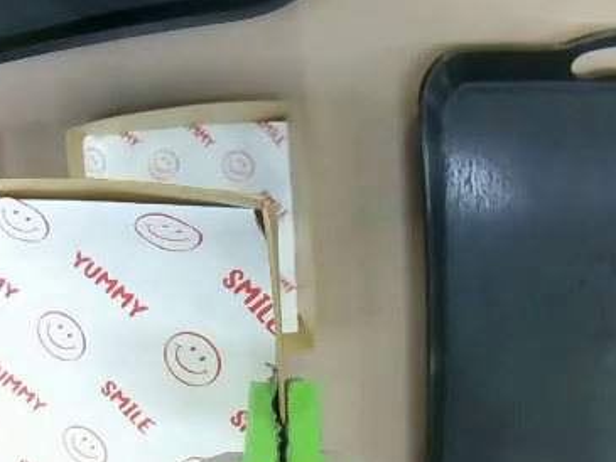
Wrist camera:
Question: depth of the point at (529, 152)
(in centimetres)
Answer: 35.8 cm

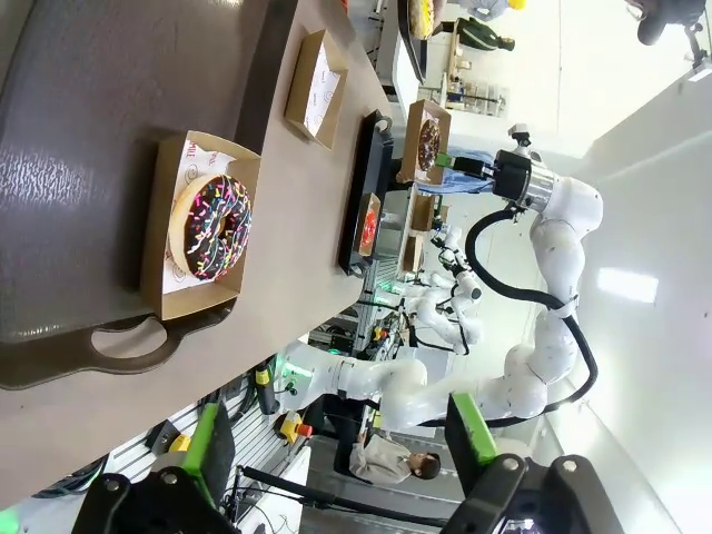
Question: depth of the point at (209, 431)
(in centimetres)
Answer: 10.9 cm

